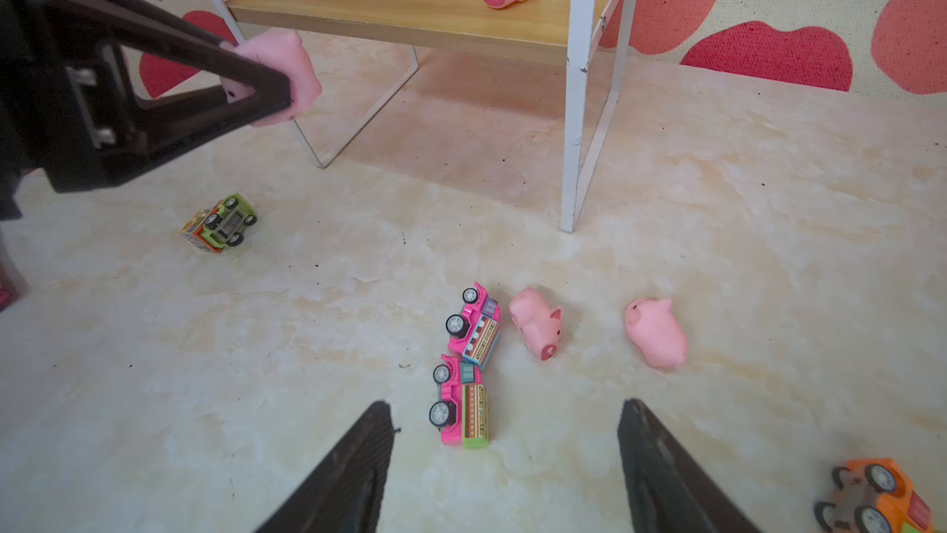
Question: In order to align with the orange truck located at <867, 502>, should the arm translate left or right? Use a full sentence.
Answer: The orange truck located at <867, 502> is positioned to the gripper's right.

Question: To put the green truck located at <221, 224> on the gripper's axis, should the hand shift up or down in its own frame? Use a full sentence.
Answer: In the tool frame, the vertical direction toward the green truck located at <221, 224> is down.

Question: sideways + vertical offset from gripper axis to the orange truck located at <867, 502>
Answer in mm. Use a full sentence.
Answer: To center the orange truck located at <867, 502> on the tool axis, the gripper moves 181 millimeters right and 108 millimeters down.

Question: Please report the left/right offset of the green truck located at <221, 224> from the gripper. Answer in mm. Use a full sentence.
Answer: The lateral shift required before the jaws line up with the green truck located at <221, 224> is 267 millimeters left.

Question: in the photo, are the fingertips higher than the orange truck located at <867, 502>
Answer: Yes.

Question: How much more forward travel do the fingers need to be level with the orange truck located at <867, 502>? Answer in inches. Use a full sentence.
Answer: The axial distance from the jaws to the orange truck located at <867, 502> is 1.5 inches.

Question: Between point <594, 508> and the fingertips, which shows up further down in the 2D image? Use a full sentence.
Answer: Point <594, 508> is further down in the 2D image.

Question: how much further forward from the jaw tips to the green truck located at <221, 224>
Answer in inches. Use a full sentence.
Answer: The green truck located at <221, 224> lies ahead of the gripper tips, along the gripper axis, by 9.0 inches.

